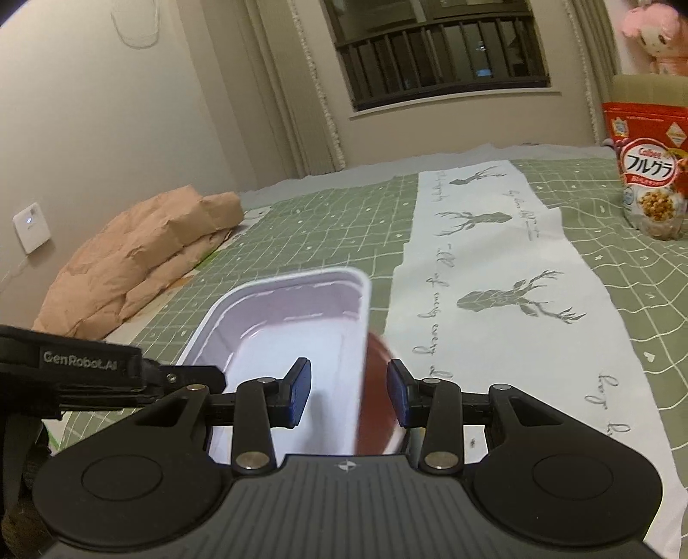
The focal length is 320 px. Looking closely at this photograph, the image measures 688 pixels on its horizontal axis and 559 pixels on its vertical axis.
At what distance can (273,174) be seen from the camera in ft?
6.793

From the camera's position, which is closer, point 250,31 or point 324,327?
point 324,327

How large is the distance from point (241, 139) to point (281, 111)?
1.527ft

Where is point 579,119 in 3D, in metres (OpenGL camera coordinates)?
(1.475, 1.094, -1.431)

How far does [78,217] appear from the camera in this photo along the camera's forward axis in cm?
93.8

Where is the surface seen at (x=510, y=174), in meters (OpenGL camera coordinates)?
(0.431, 0.310, -0.740)

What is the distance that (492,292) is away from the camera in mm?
396

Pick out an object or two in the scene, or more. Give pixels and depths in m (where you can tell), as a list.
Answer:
- folded peach quilt (142, 267): 0.707 m
- red cereal bag (649, 181)
- red bowl (379, 413)
- white runner (494, 267): 0.439 m
- tray (292, 326): 0.216 m

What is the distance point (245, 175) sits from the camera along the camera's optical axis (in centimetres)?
183.0

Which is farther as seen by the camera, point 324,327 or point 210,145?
point 210,145

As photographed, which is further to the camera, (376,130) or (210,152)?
(376,130)

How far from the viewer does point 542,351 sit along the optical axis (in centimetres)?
29.0

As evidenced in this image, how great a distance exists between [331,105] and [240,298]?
2.222 m

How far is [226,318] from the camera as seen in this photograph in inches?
8.14

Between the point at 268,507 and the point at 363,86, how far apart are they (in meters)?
2.406

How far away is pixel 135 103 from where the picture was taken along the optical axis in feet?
3.608

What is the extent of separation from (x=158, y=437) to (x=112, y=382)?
0.247ft

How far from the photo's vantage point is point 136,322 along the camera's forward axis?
24.68 inches
